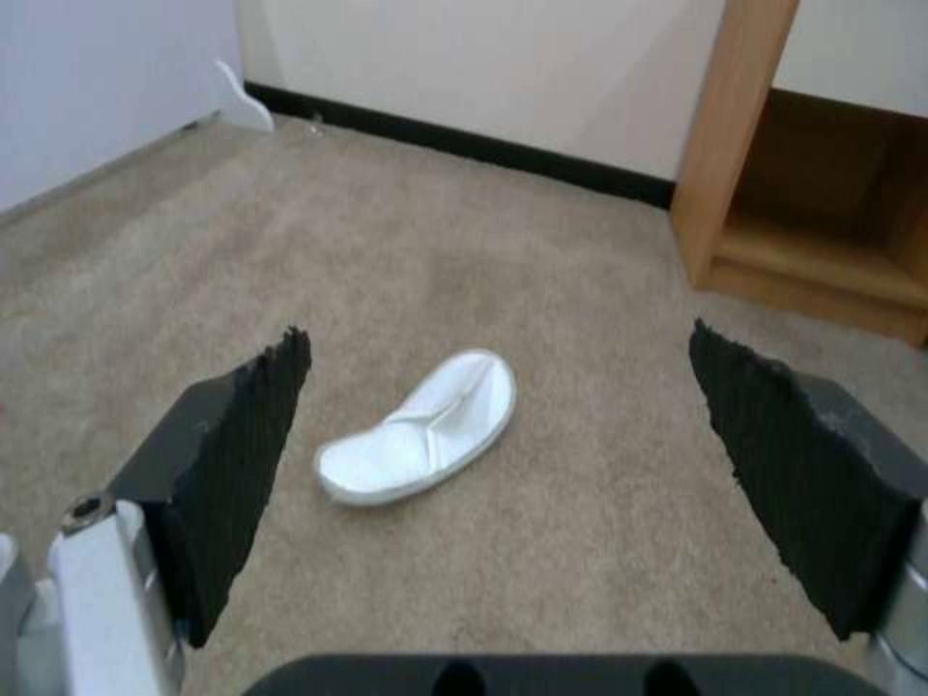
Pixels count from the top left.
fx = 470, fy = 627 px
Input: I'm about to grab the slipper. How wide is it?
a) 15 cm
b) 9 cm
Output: b) 9 cm
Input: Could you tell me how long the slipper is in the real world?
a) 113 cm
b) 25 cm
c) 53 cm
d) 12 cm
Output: b) 25 cm
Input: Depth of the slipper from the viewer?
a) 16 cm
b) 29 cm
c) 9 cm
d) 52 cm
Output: d) 52 cm
